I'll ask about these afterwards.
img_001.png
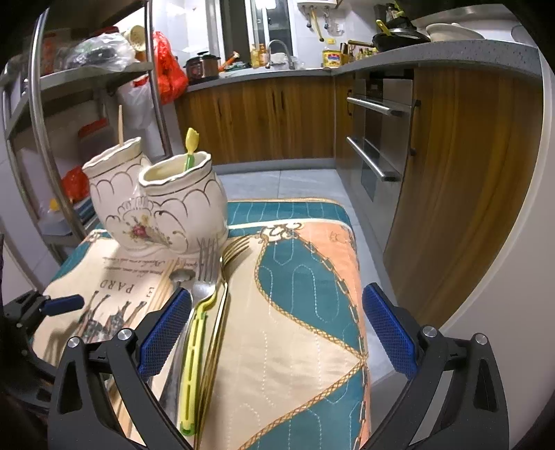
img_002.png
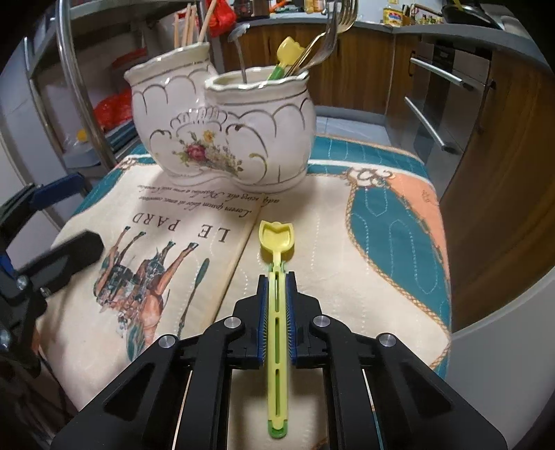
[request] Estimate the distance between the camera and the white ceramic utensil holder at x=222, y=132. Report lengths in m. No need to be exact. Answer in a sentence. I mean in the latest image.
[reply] The camera is separated from the white ceramic utensil holder at x=222, y=132 by 0.14 metres.
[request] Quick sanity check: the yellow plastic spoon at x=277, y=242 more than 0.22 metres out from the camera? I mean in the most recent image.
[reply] No
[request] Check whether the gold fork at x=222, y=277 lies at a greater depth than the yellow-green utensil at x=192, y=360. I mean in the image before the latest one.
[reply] Yes
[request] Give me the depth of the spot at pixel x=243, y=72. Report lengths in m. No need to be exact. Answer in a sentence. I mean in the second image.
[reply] The spot at pixel x=243, y=72 lies at roughly 0.15 metres from the camera.
